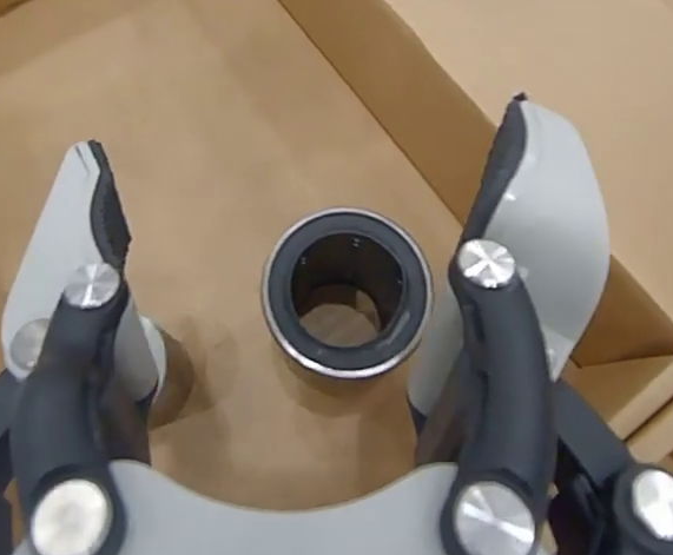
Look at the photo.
Is it pixel (261, 94) or pixel (635, 132) that's farther from the camera?
pixel (261, 94)
How far does the camera sit from pixel (612, 6)? No need to be exact.
approx. 27 centimetres
How far are pixel (261, 94) and pixel (612, 6) from each other? No need to be exact.
approx. 19 centimetres
